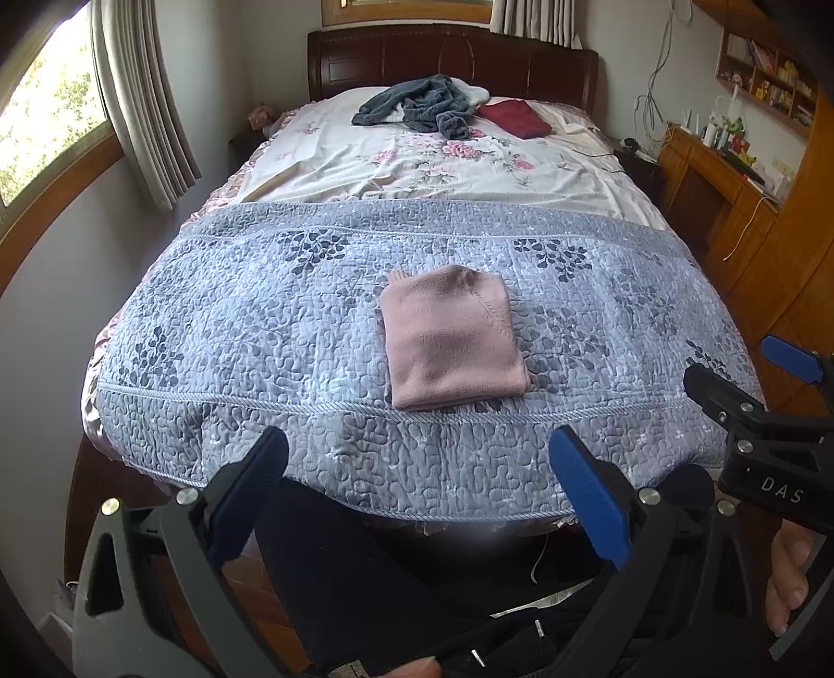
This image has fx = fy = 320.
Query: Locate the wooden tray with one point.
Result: I don't see any wooden tray in this image.
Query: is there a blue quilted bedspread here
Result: Yep
